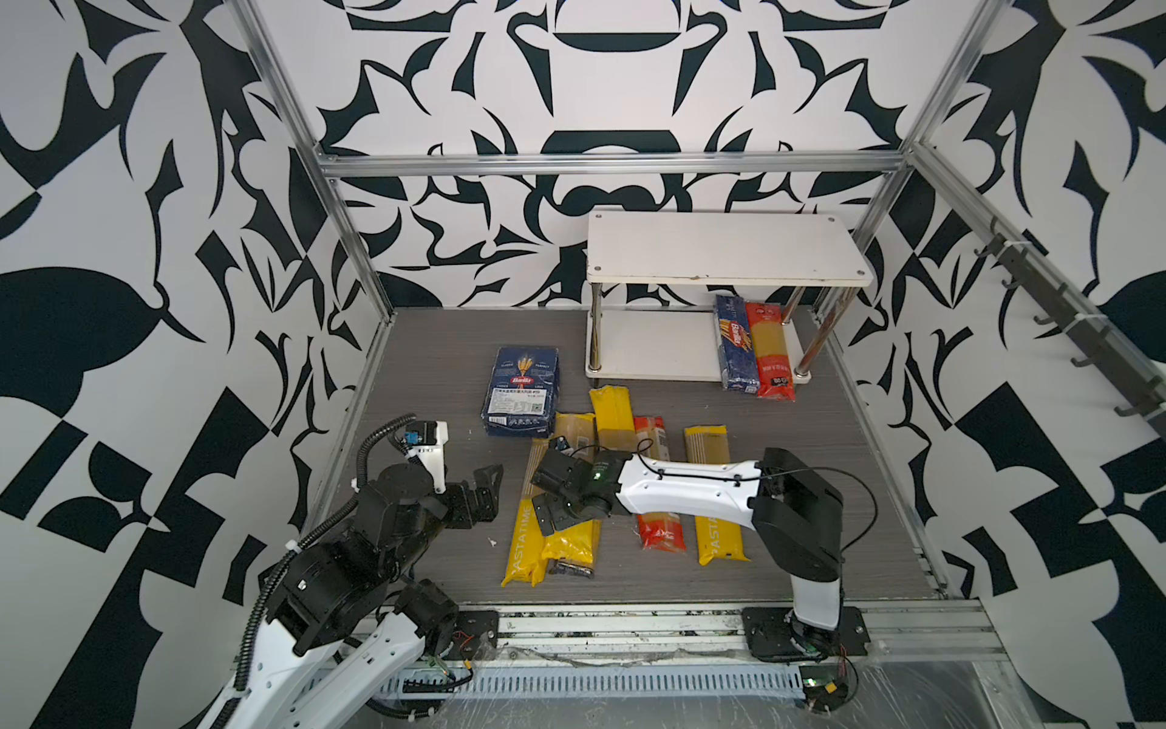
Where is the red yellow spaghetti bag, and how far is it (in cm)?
(772, 367), 98.4 cm
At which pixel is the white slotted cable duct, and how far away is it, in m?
(747, 684), 0.712 m
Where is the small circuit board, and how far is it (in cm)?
(829, 684), 71.3 cm
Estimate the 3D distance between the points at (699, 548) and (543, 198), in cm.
79.0
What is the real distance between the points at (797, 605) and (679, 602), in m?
0.220
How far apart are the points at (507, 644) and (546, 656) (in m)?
0.066
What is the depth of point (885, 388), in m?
1.027
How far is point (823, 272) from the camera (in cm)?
80.9
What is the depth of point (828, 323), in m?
0.898
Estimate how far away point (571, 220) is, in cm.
107.3
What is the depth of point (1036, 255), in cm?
67.9
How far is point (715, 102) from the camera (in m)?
0.876
